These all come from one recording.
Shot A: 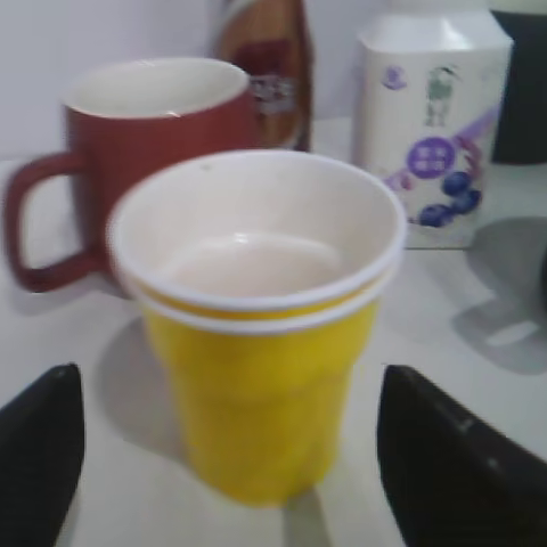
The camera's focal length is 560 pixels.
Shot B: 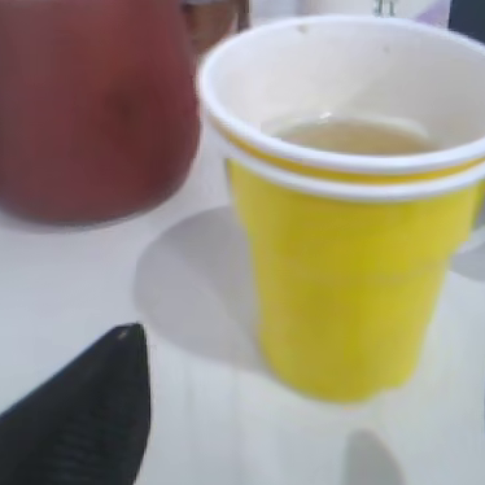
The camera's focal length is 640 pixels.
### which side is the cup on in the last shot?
right

